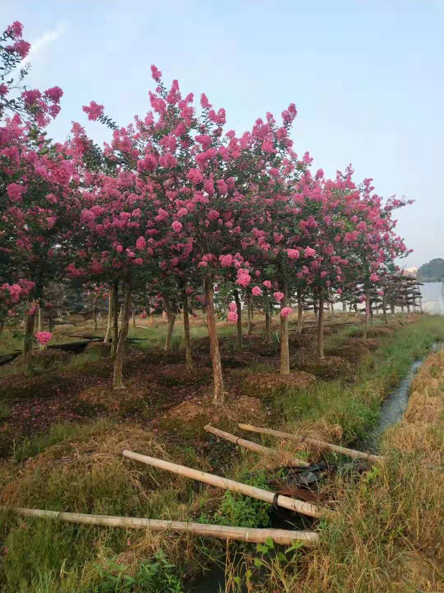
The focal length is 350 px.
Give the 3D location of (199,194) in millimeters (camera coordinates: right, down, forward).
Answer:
(-483, -2156, 7445)

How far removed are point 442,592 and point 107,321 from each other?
3463 cm

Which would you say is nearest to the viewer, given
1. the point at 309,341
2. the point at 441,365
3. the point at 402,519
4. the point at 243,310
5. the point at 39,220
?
the point at 402,519

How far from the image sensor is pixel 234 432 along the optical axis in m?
7.39

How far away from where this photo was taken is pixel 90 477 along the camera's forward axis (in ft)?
16.9

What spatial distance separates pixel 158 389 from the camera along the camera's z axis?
34.2ft

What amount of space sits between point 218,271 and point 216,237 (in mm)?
1427

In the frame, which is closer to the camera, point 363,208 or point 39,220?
point 39,220

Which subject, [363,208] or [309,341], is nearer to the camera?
[363,208]

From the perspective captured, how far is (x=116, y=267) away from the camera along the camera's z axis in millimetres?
9039

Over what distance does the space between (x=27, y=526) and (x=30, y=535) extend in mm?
104

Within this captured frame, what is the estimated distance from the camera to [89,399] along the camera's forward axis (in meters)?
9.14

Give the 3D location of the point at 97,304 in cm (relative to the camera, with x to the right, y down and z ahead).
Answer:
(-1044, 64, 2950)

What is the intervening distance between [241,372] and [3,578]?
8873mm

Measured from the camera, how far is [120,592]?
333 centimetres

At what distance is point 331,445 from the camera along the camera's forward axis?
608cm

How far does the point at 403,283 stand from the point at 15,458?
3589 centimetres

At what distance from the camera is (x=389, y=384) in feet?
35.2

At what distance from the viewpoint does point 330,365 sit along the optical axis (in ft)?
41.2

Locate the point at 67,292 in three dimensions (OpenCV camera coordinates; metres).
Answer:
(-10.78, -0.30, 24.47)

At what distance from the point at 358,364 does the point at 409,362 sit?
231cm

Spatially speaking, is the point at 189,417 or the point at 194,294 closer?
the point at 189,417

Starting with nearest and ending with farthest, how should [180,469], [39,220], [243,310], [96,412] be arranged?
1. [180,469]
2. [39,220]
3. [96,412]
4. [243,310]
